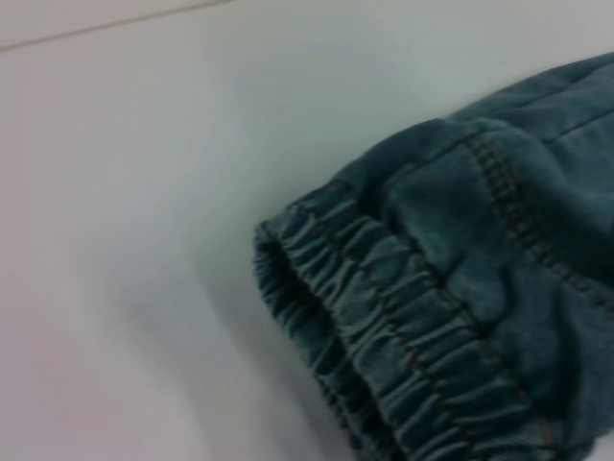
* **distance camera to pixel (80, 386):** 214 mm.
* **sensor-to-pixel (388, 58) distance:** 323 mm.
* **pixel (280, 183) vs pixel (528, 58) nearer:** Pixel (280, 183).
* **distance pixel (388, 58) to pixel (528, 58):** 89 mm.
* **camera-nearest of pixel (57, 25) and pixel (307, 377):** Pixel (307, 377).
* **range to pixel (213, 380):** 223 mm.
